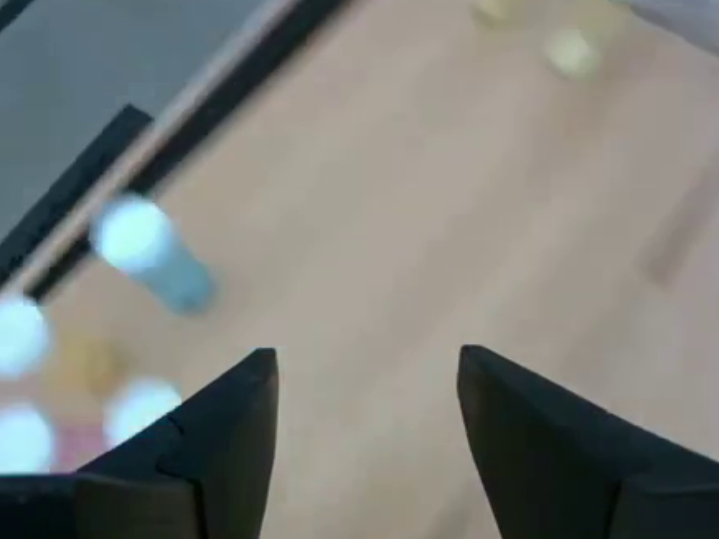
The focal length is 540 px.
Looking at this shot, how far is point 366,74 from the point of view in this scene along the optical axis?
0.277m

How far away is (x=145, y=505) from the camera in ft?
0.148

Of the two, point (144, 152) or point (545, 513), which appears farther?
point (144, 152)

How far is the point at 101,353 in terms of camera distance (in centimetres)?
22.0

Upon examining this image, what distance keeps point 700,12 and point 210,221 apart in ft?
0.986

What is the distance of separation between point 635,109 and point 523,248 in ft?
0.308

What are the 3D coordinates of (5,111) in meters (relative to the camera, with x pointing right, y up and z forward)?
(-0.930, 0.417, 1.332)

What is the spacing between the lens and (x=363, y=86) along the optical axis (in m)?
0.275

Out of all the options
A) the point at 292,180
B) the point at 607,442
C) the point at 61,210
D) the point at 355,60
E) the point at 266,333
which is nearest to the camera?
the point at 607,442

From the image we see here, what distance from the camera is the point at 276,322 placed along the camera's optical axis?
0.760 ft

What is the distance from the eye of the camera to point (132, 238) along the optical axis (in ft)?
0.586

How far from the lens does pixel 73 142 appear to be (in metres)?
1.292

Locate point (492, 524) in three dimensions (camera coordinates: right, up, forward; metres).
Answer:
(0.059, -0.116, 0.243)

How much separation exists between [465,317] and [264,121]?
138 mm

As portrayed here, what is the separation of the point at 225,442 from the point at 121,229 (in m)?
0.135

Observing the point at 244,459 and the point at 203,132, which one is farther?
the point at 203,132

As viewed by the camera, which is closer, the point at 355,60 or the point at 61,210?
the point at 355,60

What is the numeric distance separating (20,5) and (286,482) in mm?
1780

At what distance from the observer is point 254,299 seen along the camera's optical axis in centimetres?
23.6

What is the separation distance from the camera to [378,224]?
0.812ft

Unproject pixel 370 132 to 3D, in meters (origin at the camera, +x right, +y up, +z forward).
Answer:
(0.005, 0.067, 0.265)

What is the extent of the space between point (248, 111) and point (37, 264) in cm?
14.2

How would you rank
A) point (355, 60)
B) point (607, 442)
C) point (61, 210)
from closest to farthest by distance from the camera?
point (607, 442) → point (355, 60) → point (61, 210)
